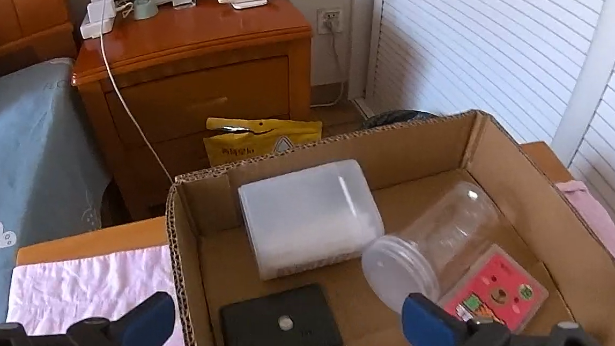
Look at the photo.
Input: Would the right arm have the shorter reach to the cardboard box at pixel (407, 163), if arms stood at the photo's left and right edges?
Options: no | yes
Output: yes
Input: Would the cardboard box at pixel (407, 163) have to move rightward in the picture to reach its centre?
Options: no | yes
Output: no
